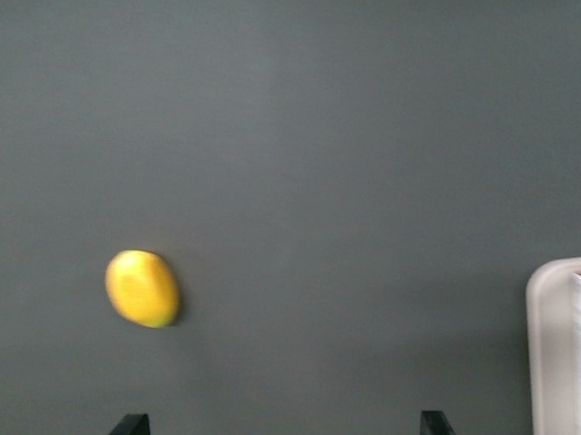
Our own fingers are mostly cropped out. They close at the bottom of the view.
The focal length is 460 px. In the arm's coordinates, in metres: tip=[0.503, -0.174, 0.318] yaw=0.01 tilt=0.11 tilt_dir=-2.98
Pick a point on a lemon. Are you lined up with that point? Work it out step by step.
Lemon: at (142, 289)
Where the gripper would land: (336, 260)
Gap right in the image ≈ -0.197 m
Gap up in the image ≈ -0.028 m
Image right, in the arm's axes = (cos(yaw), sin(yaw)) = (cos(0.01), sin(0.01)) = (1.000, 0.010)
Image up, in the arm's axes = (-sin(yaw), cos(yaw)) = (-0.010, 1.000)
Move = gap right × image right + gap up × image up = -0.197 × (1.000, 0.010) + (-0.028) × (-0.010, 1.000) = (-0.197, -0.030) m
Goal = tip + move = (0.503, -0.174) + (-0.197, -0.030) = (0.306, -0.204) m
Distance to move = √((-0.197)² + (-0.030)²) = 0.199 m
Lined up (within 0.02 m)? 0.199 ≥ 0.02, so no
